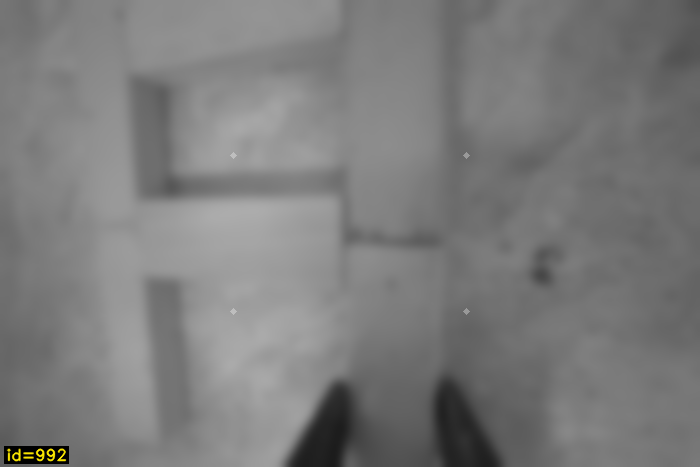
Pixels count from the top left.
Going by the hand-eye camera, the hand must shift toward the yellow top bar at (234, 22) up.
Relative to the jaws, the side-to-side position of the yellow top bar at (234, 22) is 5.2 centimeters to the left.
